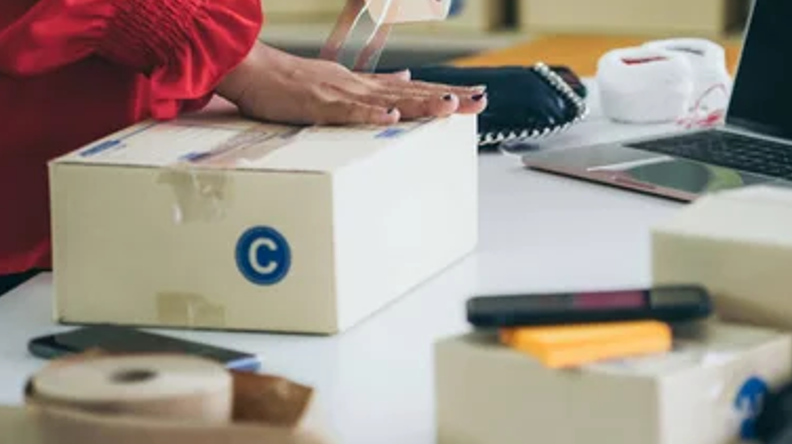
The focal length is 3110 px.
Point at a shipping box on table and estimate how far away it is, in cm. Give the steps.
Pixel: (258, 222)
Opposite edges: (55, 243), (477, 205)
Size in pixels = √((477 − 55)² + (243 − 205)²) = 424 px
Physical size ≈ 28.1 cm
Depth = focal length × physical size / size in pixels = 3110 × 28.1 / 424 = 206.1 cm
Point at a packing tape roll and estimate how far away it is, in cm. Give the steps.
Pixel: (140, 388)
Opposite edges: (32, 381), (232, 392)
Size in pixels = √((232 − 32)² + (392 − 381)²) = 200 px
Physical size ≈ 11.9 cm
Depth = focal length × physical size / size in pixels = 3110 × 11.9 / 200 = 185.0 cm
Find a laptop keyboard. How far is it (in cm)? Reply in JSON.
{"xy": [780, 160], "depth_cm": 244.7}
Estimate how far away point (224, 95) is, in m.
2.219
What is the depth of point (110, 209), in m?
2.061
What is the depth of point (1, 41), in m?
2.144
